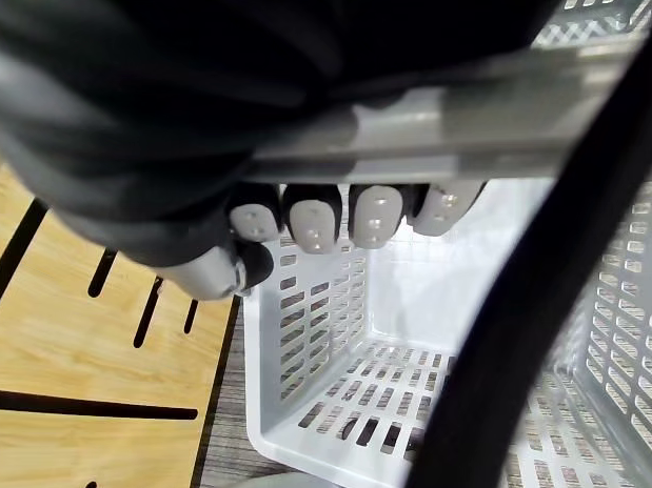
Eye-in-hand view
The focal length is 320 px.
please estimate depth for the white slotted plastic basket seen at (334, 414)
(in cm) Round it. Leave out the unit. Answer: 25
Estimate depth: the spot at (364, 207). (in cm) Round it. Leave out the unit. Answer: 8
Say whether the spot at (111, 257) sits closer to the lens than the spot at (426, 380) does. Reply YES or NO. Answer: NO
